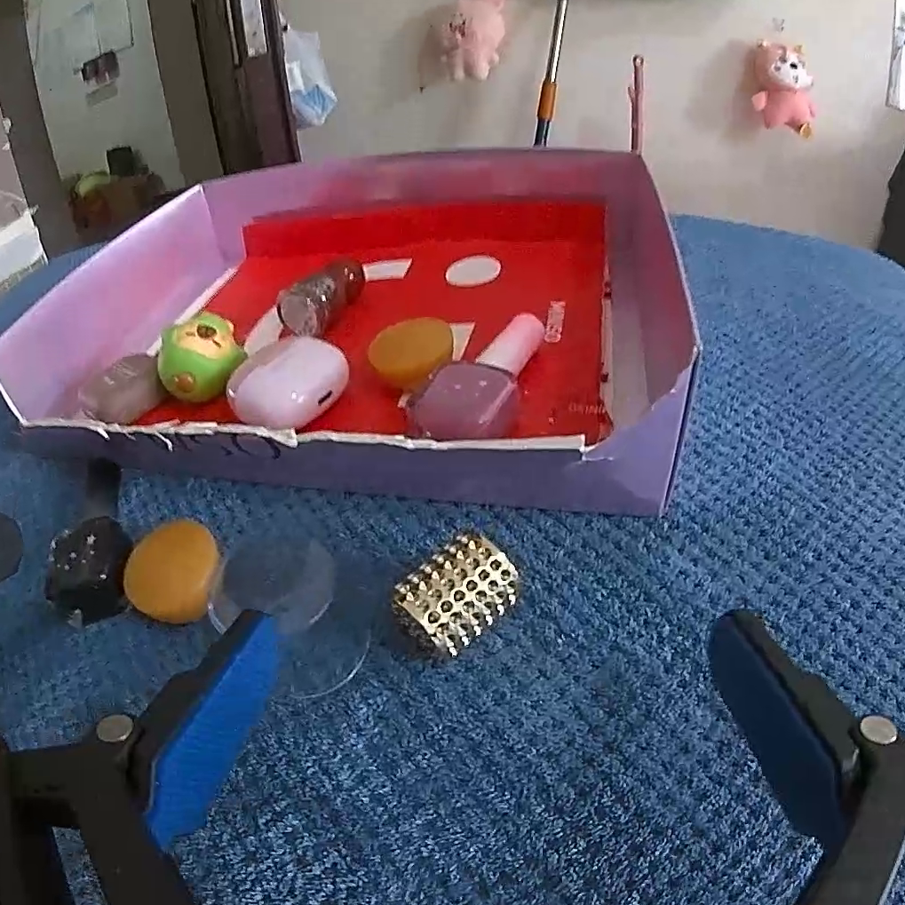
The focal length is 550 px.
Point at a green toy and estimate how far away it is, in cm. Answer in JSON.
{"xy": [198, 356], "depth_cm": 22.1}
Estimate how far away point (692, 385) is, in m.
0.141
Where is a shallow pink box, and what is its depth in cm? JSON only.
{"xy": [159, 272], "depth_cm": 30.5}
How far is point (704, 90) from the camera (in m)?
1.035
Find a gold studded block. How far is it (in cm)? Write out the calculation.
Location: (464, 589)
Opposite edges: (428, 560), (486, 630)
Span in pixels = √((486 − 428)² + (630 − 560)²) = 91 px
Physical span ≈ 2.5 cm
Distance = focal length × physical span / span in pixels = 550 × 2.5 / 91 = 15.1 cm
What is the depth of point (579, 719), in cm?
13.6
